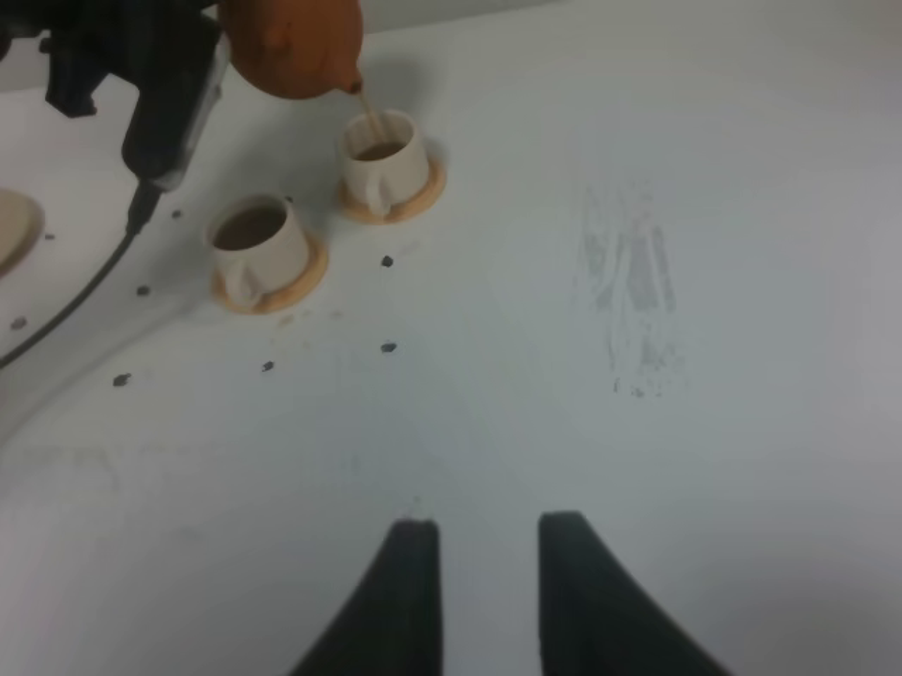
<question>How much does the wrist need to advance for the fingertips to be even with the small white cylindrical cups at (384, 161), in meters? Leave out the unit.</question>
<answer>0.430</answer>
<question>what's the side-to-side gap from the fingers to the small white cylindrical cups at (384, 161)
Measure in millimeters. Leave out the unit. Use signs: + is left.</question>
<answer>+43</answer>
